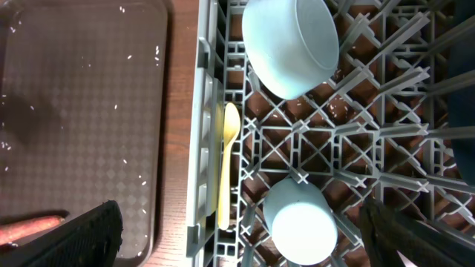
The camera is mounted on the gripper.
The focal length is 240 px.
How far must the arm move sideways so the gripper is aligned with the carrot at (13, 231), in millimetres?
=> Left by 324 millimetres.
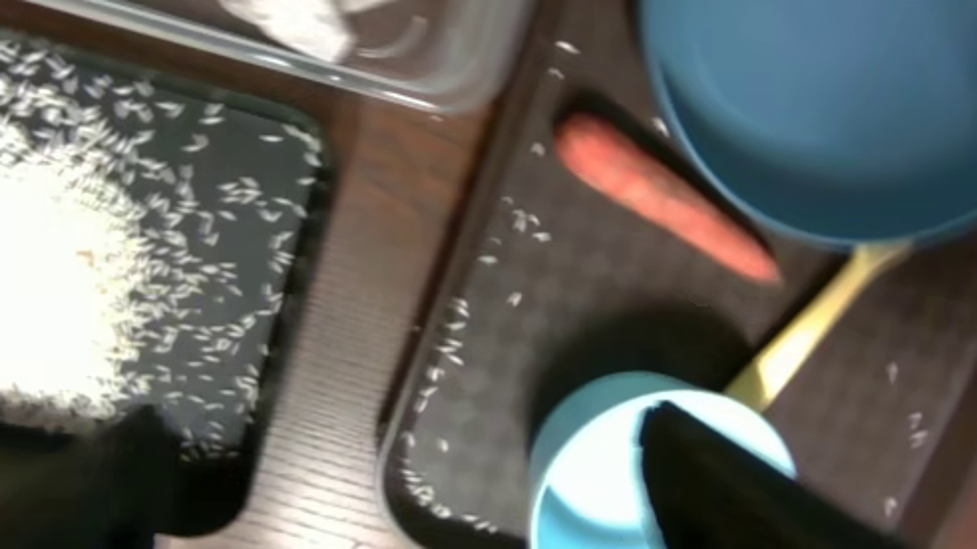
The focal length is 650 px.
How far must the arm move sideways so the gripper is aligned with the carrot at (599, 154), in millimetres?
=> Right by 85 millimetres.
